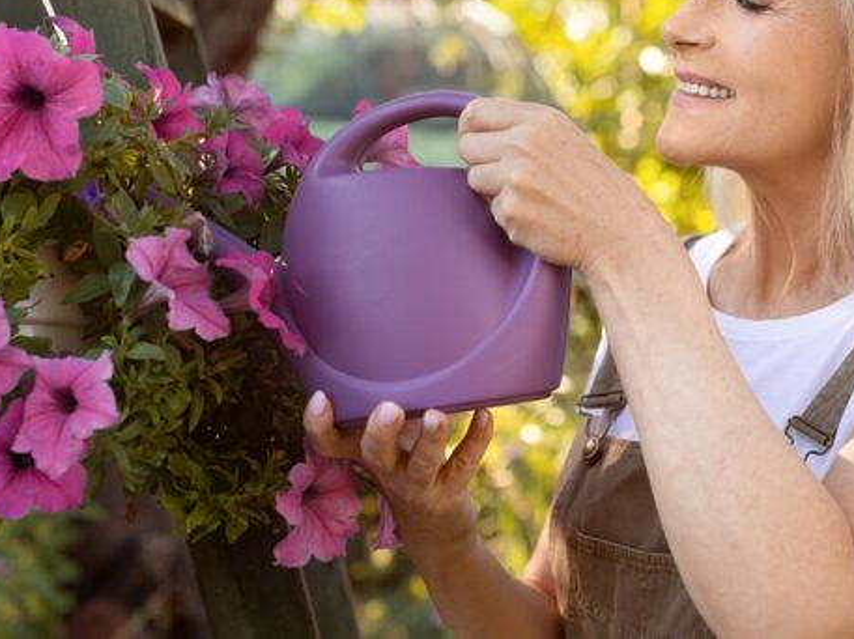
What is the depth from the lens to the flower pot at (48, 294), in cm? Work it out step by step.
Opposite edges: (54, 249), (51, 348)
Physical span across the view ≈ 6.8 cm
Apparent span = √((54 - 51)² + (348 - 249)²) = 99 px
Focal length ≈ 1740 px
Distance from the camera = focal length × physical span / apparent span = 1740 × 6.8 / 99 = 119.5 cm
